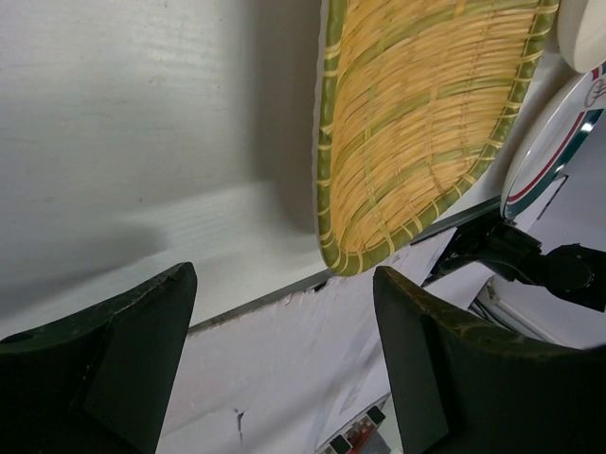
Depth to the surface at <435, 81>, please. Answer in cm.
20 cm
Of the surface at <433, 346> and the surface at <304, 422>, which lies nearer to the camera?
the surface at <433, 346>
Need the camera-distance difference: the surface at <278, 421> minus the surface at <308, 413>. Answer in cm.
-7 cm
